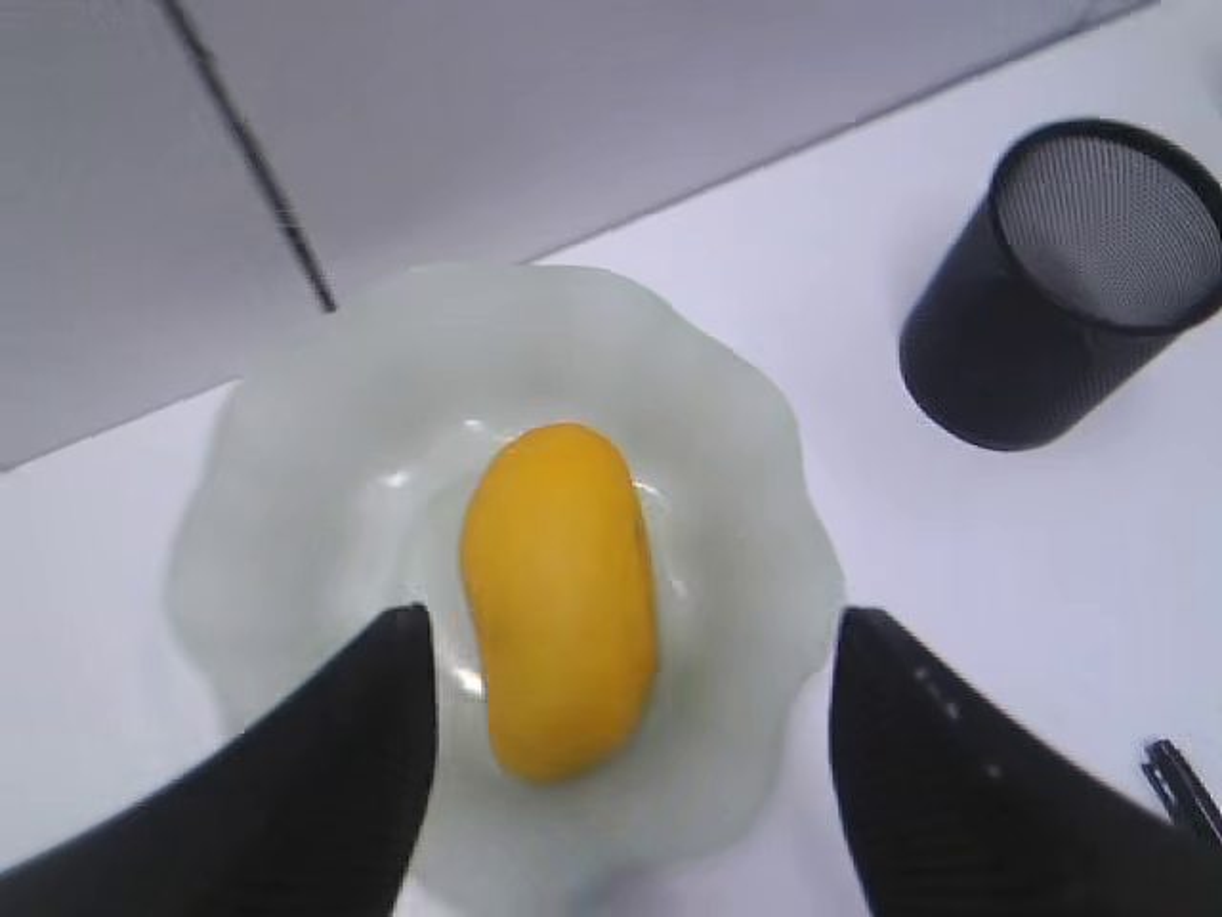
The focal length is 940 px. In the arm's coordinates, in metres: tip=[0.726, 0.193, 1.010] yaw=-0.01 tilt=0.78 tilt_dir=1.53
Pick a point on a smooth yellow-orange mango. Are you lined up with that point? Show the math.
Smooth yellow-orange mango: pixel (558, 598)
Where the gripper would land if lowered vertically: (597, 783)
Gap right in the image ≈ -0.015 m
Gap up in the image ≈ 0.054 m
Image right, in the arm's axes = (cos(yaw), sin(yaw)) = (cos(-0.01), sin(-0.01)) = (1.000, -0.010)
Image up, in the arm's axes = (-sin(yaw), cos(yaw)) = (0.010, 1.000)
Move = gap right * image right + gap up * image up = -0.015 * (1.000, -0.010) + 0.054 * (0.010, 1.000) = (-0.014, 0.054) m
Target = tip + move = (0.726, 0.193) + (-0.014, 0.054) = (0.712, 0.247) m
Length of the move = sqrt((-0.014)^2 + 0.054^2) = 0.056 m
Lined up (within 0.02 m)? 0.056 >= 0.02, so no
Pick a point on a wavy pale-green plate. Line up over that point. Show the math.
Wavy pale-green plate: pixel (285, 476)
Where the gripper would land if lowered vertically: (597, 783)
Gap right in the image ≈ -0.109 m
Gap up in the image ≈ 0.096 m
Image right, in the arm's axes = (cos(yaw), sin(yaw)) = (cos(-0.01), sin(-0.01)) = (1.000, -0.010)
Image up, in the arm's axes = (-sin(yaw), cos(yaw)) = (0.010, 1.000)
Move = gap right * image right + gap up * image up = -0.109 * (1.000, -0.010) + 0.096 * (0.010, 1.000) = (-0.108, 0.097) m
Target = tip + move = (0.726, 0.193) + (-0.108, 0.097) = (0.618, 0.290) m
Length of the move = sqrt((-0.108)^2 + 0.097^2) = 0.145 m
Already lined up (within 0.02 m)? 0.145 >= 0.02, so no
